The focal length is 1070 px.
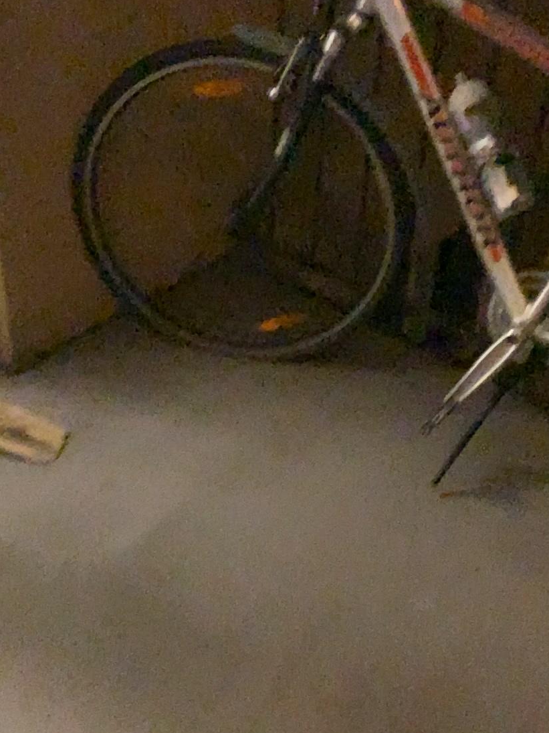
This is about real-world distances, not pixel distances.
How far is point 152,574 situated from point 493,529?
0.62 meters

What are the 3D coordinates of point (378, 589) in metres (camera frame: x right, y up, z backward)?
(0.17, -0.37, -1.77)

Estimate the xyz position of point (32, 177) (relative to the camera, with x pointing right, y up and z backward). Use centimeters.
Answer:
(-47, 37, -213)

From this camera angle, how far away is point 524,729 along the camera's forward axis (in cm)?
154

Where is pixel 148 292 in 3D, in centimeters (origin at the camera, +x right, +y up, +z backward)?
(-29, 17, -248)

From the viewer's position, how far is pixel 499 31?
70.2 inches

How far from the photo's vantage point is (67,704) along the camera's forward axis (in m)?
1.55

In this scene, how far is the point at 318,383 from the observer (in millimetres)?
2256

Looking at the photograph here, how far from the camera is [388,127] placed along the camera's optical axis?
211cm

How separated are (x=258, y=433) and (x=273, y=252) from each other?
0.73m

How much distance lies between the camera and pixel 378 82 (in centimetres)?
209

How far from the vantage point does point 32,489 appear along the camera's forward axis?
1.95 metres

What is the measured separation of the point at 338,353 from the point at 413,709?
98 centimetres

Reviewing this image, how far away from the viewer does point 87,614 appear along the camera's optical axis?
1.70 metres

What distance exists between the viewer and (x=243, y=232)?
2310 mm
